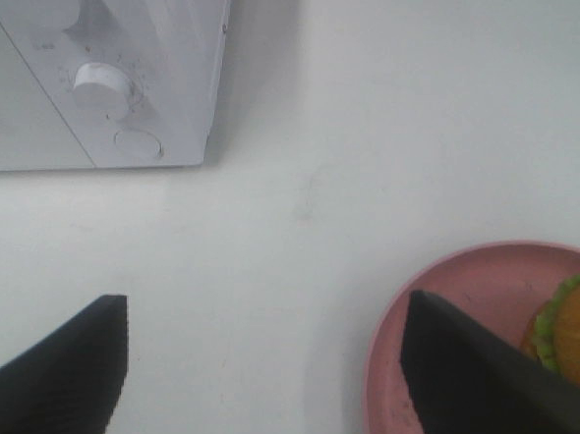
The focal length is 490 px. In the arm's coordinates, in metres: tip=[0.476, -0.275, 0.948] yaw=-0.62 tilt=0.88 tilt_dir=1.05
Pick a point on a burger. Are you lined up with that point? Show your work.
Burger: at (562, 330)
Where the gripper would land if lowered vertically: (298, 419)
Error right in the picture ≈ 0.135 m
Error up in the picture ≈ 0.031 m
Picture right, in the arm's axes = (cos(yaw), sin(yaw)) = (cos(-0.62), sin(-0.62)) = (0.814, -0.581)
Picture up, in the arm's axes = (-sin(yaw), cos(yaw)) = (0.581, 0.814)
Move = error right · picture right + error up · picture up = 0.135 · (0.814, -0.581) + 0.031 · (0.581, 0.814) = (0.128, -0.053) m
Target = tip + move = (0.476, -0.275) + (0.128, -0.053) = (0.604, -0.328) m
Distance to move = √(0.128² + (-0.053)²) = 0.139 m
Lined up (within 0.02 m)? 0.139 ≥ 0.02, so no
